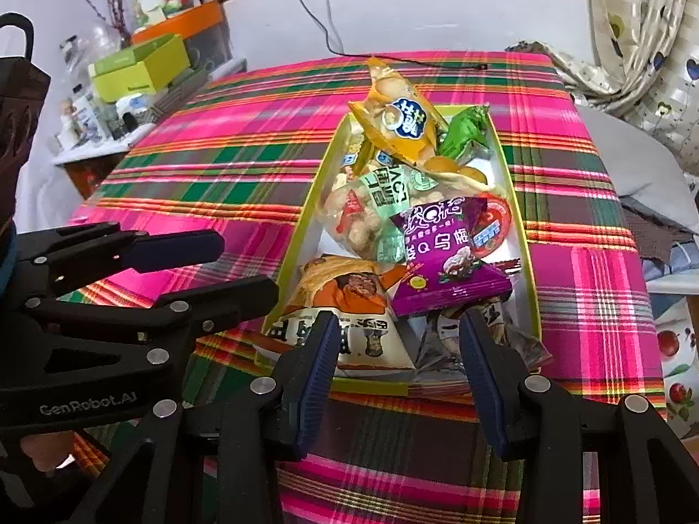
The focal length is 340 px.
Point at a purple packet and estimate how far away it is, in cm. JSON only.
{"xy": [446, 274], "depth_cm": 17.2}
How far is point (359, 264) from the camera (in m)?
0.182
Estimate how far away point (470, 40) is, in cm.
74.1
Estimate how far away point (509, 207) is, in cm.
23.4
